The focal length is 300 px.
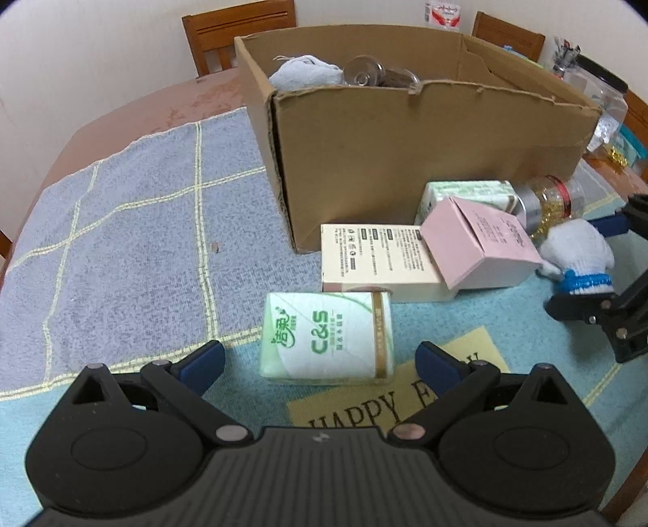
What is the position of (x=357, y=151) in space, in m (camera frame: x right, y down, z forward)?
(0.018, -0.058, 0.136)

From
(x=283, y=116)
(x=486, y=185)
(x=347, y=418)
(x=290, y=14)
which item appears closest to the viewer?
(x=283, y=116)

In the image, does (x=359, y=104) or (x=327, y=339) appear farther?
(x=327, y=339)

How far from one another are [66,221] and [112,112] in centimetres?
37.4

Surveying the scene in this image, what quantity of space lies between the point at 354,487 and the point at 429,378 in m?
0.090

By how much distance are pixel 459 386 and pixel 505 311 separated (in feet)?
0.365

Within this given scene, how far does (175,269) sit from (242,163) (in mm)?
125

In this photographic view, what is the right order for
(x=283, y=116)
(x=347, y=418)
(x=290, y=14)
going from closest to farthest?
(x=283, y=116) → (x=347, y=418) → (x=290, y=14)

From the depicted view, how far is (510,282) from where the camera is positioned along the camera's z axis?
15.8 cm

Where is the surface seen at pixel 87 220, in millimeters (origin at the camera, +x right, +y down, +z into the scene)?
(-229, -52, 229)

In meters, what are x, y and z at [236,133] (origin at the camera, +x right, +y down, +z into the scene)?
(-0.092, -0.152, 0.296)

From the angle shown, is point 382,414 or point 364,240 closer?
point 382,414

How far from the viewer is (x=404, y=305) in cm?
16.9

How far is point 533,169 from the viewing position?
0.179m

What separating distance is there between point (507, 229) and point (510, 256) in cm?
2.6

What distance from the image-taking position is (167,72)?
778 mm

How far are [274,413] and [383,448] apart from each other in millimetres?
95

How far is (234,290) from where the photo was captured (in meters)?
0.179

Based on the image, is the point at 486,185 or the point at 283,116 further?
the point at 486,185

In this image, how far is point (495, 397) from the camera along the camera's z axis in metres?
0.082

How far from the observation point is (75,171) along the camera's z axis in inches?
11.87

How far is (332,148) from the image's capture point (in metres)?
0.132

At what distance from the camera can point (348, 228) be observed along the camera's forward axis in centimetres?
16.9
